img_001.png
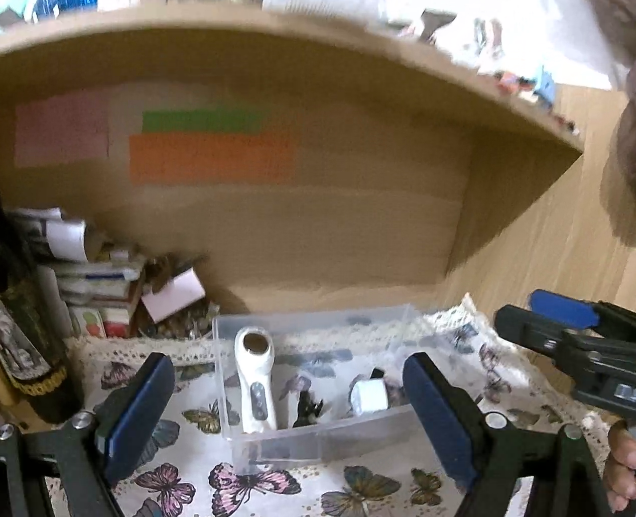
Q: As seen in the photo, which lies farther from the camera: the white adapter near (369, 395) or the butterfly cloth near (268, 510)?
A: the white adapter
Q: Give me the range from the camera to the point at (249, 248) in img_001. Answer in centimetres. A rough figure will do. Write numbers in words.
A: forty-one centimetres
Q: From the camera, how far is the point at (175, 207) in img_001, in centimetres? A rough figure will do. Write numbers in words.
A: thirty-five centimetres
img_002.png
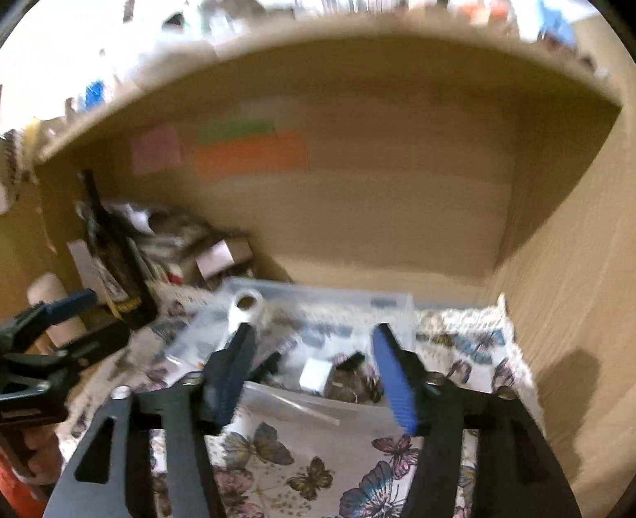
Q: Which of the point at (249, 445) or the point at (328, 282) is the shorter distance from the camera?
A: the point at (249, 445)
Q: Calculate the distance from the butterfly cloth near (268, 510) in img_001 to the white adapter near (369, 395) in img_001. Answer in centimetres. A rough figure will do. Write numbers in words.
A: fifteen centimetres
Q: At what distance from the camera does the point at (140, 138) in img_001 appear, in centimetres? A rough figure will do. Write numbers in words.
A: thirty centimetres
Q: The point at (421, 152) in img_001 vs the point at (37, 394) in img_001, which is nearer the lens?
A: the point at (37, 394) in img_001
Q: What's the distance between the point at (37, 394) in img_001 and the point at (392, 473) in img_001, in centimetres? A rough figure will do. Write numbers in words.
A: thirty-five centimetres
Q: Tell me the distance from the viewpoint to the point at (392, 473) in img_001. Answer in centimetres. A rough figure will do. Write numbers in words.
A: twenty-four centimetres
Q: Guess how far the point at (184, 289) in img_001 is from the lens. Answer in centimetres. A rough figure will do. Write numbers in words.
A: thirty-three centimetres
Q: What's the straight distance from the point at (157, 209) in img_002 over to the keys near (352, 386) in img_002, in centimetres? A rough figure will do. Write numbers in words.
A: forty centimetres
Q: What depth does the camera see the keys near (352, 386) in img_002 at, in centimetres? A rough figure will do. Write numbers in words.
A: twenty-seven centimetres
